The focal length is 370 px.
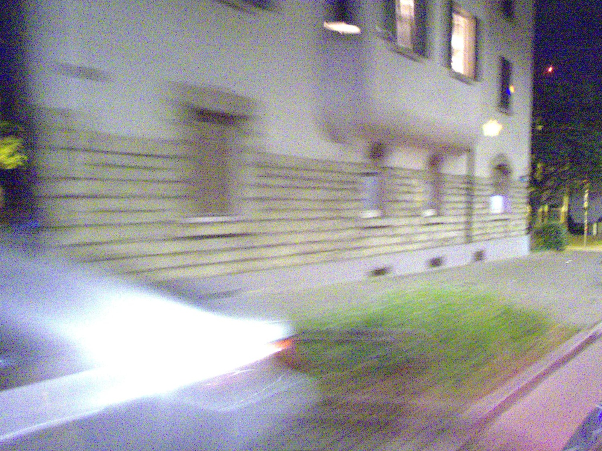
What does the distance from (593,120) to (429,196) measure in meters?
11.7

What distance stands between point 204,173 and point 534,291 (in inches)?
261

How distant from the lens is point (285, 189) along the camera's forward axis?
22.2ft

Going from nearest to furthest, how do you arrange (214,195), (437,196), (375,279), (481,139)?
(214,195) → (375,279) → (437,196) → (481,139)

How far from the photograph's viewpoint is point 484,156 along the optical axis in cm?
1172

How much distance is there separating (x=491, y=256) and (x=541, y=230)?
6939mm

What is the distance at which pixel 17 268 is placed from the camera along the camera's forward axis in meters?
1.70

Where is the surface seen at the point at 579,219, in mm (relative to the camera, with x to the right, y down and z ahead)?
(31071, -661, 41050)

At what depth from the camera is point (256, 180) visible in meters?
6.37

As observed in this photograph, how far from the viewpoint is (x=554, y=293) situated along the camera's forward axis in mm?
7215

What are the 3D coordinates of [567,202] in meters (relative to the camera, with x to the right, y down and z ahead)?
(24.86, -2.12, 34.30)

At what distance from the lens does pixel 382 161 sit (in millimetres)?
8854

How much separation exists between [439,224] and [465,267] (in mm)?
1361

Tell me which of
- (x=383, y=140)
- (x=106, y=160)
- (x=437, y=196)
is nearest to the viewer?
(x=106, y=160)

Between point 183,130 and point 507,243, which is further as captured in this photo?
point 507,243

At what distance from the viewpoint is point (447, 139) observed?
9.36m

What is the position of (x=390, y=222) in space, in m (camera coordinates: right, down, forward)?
(2.11, -0.07, 8.73)

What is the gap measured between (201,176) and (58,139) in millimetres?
1969

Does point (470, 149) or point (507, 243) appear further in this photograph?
point (507, 243)

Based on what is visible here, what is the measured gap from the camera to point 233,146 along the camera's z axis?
637cm

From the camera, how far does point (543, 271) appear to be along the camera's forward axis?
993 cm

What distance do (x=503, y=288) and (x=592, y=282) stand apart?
8.74 feet

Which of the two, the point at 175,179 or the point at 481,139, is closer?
the point at 175,179
